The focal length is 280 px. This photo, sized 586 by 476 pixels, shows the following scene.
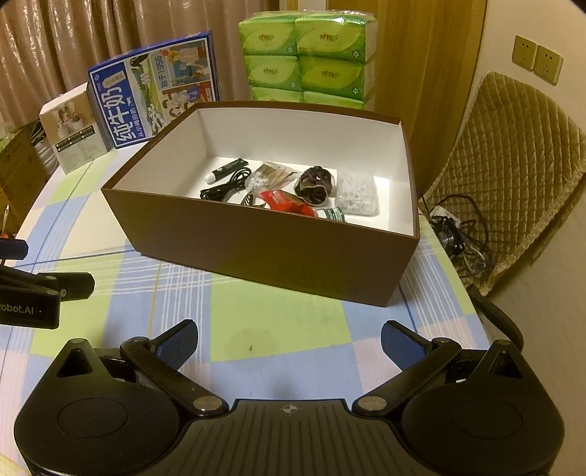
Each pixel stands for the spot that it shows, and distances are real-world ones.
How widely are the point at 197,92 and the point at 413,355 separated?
62.1 centimetres

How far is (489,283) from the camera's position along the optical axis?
641 millimetres

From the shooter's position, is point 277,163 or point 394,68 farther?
point 394,68

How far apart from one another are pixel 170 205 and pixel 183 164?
8.27 inches

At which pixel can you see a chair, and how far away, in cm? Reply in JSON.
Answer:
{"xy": [516, 153], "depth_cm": 53.1}

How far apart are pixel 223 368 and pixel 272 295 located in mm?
101

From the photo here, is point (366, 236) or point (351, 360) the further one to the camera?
point (351, 360)

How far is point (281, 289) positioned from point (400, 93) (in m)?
0.708

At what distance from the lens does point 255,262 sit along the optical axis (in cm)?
29.3

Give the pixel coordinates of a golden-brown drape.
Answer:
(240, 65)

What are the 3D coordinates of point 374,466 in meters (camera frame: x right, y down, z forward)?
(0.015, 0.040, 0.036)

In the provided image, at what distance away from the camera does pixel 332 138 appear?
0.425 meters

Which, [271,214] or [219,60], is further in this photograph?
[219,60]

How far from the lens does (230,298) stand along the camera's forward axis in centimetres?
31.3

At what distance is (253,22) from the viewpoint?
0.435m

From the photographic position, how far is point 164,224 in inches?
11.25

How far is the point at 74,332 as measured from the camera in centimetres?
27.2

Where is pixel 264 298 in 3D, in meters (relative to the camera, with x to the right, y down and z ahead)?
(-0.033, 0.068, 0.312)

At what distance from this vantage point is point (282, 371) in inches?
9.98
